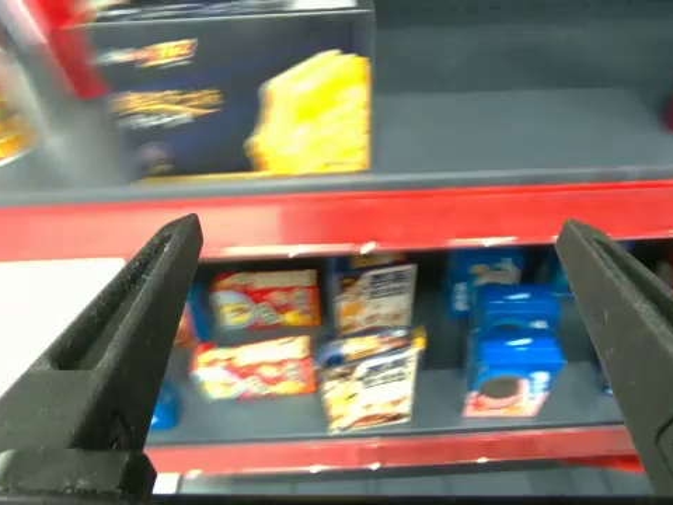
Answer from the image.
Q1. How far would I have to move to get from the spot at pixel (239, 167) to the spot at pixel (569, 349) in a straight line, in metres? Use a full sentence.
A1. Going straight from the spot at pixel (239, 167) to the spot at pixel (569, 349) covers 0.58 metres.

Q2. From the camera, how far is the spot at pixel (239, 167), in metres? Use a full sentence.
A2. In camera coordinates, the spot at pixel (239, 167) has a depth of 0.34 metres.

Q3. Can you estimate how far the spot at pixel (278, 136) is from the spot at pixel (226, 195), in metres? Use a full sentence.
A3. The straight-line distance between the spot at pixel (226, 195) and the spot at pixel (278, 136) is 0.06 metres.

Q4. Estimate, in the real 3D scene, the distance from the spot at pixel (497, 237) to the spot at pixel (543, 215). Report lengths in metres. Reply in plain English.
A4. Straight-line distance, the spot at pixel (497, 237) to the spot at pixel (543, 215): 0.04 metres.

